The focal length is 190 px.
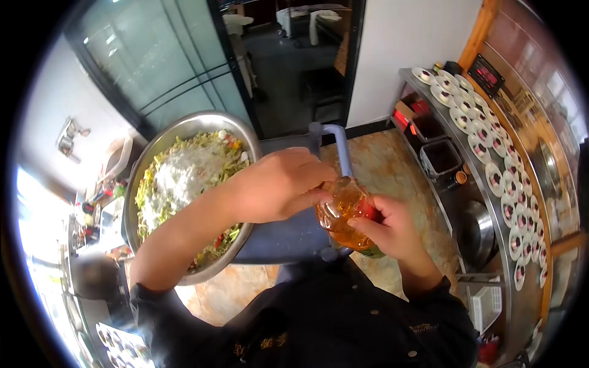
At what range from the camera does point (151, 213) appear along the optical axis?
0.456 m

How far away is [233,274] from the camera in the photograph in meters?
1.487

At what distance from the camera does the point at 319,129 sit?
0.680 m

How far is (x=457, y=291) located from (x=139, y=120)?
3.298m

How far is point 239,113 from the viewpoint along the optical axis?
1.263 m

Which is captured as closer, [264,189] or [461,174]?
[264,189]

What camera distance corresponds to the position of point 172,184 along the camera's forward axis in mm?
499

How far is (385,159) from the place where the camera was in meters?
1.854

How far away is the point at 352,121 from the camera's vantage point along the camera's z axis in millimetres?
1826

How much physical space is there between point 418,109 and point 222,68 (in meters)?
1.756

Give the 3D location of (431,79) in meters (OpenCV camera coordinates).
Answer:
(1.059, -0.901, 1.134)

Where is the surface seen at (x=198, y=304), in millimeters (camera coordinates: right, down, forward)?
(-1042, 1130, 1327)

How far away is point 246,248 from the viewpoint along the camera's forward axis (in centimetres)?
61.4

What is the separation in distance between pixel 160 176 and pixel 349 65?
1.455 m

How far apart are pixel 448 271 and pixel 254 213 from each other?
6.912 feet

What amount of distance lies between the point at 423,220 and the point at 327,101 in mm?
1542

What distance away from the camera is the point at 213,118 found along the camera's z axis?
654 millimetres

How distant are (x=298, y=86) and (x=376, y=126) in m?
1.030

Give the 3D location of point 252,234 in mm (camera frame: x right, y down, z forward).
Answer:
(-183, 163, 612)
